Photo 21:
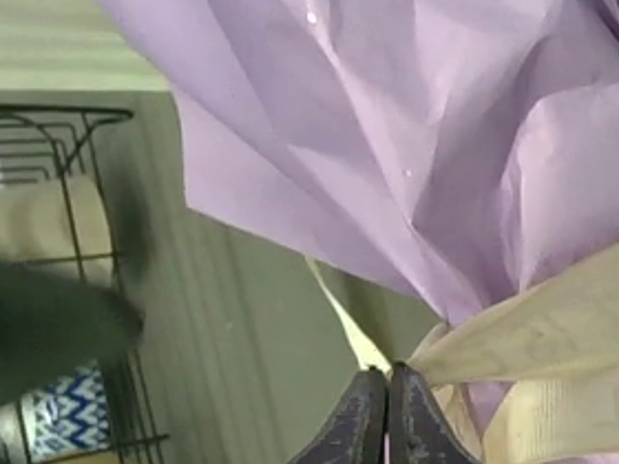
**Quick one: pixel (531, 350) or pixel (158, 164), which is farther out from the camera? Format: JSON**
{"result": "pixel (158, 164)"}

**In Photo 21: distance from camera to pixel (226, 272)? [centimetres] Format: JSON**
{"result_cm": 50.8}

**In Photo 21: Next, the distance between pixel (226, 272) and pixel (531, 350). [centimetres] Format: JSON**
{"result_cm": 35.4}

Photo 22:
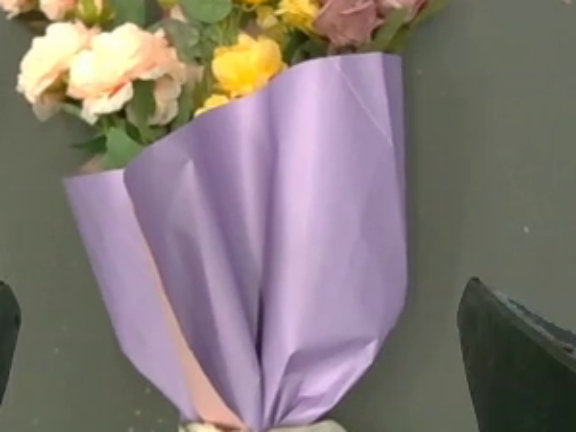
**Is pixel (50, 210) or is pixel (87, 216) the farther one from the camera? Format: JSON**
{"result": "pixel (50, 210)"}

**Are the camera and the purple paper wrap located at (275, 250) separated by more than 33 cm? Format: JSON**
{"result": true}

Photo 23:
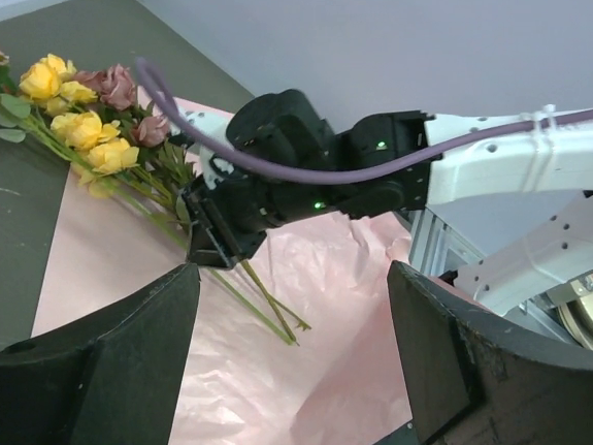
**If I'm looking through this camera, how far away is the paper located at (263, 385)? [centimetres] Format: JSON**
{"result_cm": 47.7}

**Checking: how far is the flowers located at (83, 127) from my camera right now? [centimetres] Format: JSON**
{"result_cm": 43.8}

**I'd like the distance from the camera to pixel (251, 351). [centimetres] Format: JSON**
{"result_cm": 49.2}

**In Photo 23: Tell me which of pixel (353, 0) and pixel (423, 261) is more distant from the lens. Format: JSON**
{"result": "pixel (423, 261)"}

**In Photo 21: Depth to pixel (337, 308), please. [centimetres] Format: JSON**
{"result_cm": 40.0}

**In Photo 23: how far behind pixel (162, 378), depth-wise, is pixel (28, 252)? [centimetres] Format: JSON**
{"result_cm": 31.0}

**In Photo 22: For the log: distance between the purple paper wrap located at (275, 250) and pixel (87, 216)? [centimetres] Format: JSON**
{"result_cm": 11.0}

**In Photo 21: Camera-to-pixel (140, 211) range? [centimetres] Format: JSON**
{"result_cm": 60.9}

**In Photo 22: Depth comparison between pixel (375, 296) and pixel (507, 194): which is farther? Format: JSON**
{"result": "pixel (507, 194)"}

